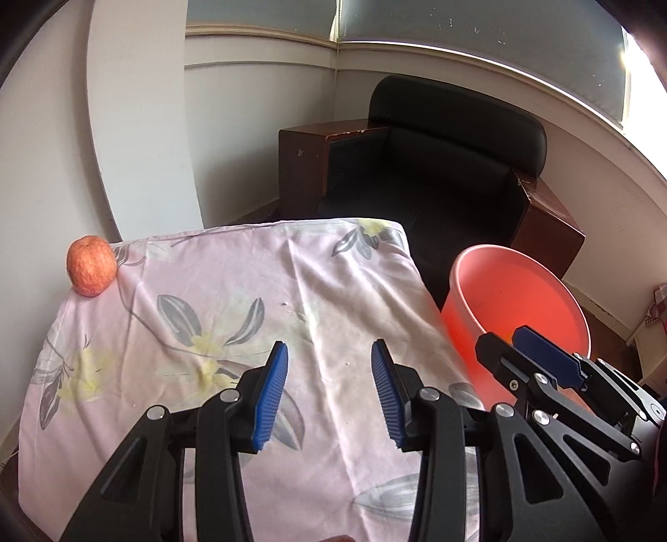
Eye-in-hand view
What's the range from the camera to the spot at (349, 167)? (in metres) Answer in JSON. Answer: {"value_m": 0.799}
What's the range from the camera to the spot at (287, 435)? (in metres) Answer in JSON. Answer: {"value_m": 0.169}
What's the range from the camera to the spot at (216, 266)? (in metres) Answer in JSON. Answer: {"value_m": 0.295}
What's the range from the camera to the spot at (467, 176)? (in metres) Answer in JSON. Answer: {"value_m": 0.836}
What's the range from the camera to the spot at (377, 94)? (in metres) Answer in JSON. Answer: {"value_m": 0.905}
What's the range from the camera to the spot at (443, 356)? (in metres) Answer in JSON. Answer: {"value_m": 0.213}
